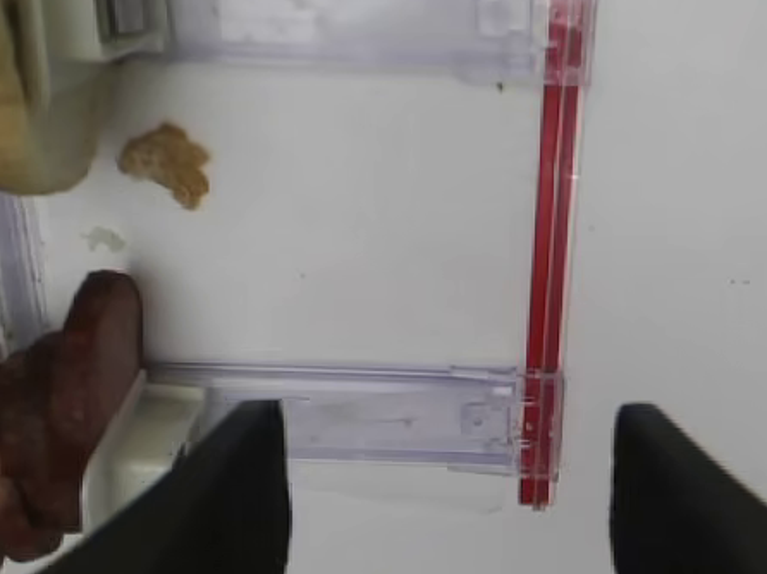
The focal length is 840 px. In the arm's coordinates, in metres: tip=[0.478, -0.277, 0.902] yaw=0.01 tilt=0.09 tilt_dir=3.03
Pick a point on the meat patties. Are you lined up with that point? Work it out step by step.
Meat patties: pixel (7, 427)
Spot straight below the gripper: (490, 183)
Error right in the picture ≈ -0.124 m
Error up in the picture ≈ -0.053 m
Picture right, in the arm's axes = (cos(yaw), sin(yaw)) = (cos(0.01), sin(0.01)) = (1.000, 0.010)
Picture up, in the arm's axes = (-sin(yaw), cos(yaw)) = (-0.010, 1.000)
Move = error right · picture right + error up · picture up = -0.124 · (1.000, 0.010) + (-0.053) · (-0.010, 1.000) = (-0.123, -0.054) m
Goal = tip + move = (0.478, -0.277) + (-0.123, -0.054) = (0.355, -0.331) m
Length of the move = √((-0.123)² + (-0.054)²) = 0.134 m
Lined up (within 0.02 m)? 0.134 ≥ 0.02, so no
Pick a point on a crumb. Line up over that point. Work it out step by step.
Crumb: pixel (167, 164)
Spot straight below the gripper: (490, 183)
Error right in the picture ≈ -0.095 m
Error up in the picture ≈ 0.005 m
Picture right, in the arm's axes = (cos(yaw), sin(yaw)) = (cos(0.01), sin(0.01)) = (1.000, 0.010)
Picture up, in the arm's axes = (-sin(yaw), cos(yaw)) = (-0.010, 1.000)
Move = error right · picture right + error up · picture up = -0.095 · (1.000, 0.010) + 0.005 · (-0.010, 1.000) = (-0.095, 0.004) m
Goal = tip + move = (0.478, -0.277) + (-0.095, 0.004) = (0.383, -0.273) m
Length of the move = √((-0.095)² + 0.004²) = 0.095 m
Already lined up (within 0.02 m)? 0.095 ≥ 0.02, so no
